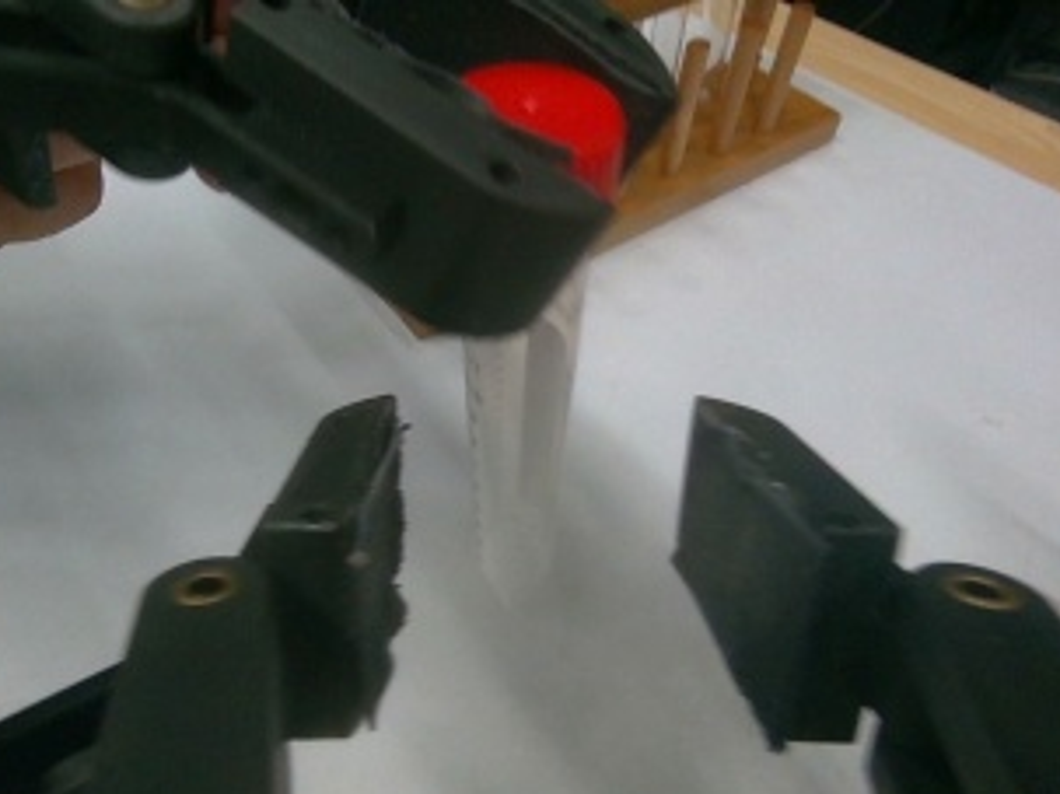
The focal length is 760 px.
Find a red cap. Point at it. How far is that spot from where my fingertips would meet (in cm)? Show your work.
Where the fingertips would meet: at (527, 463), depth ≈ 11.2 cm
Red cap: at (547, 96), depth ≈ 8.4 cm
Ahead = object depth - fingertip depth = 8.4 - 11.2 = -2.8 cm
Right of the fingertips ≈ 0.0 cm
Down from the fingertips ≈ -4.2 cm
Distance = √(ahead² + right² + down²) = √((-2.8)² + 0.0² + (-4.2)²) = 5.0 cm
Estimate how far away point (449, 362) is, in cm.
28.6
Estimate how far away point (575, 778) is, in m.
0.196
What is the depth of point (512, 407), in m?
0.113
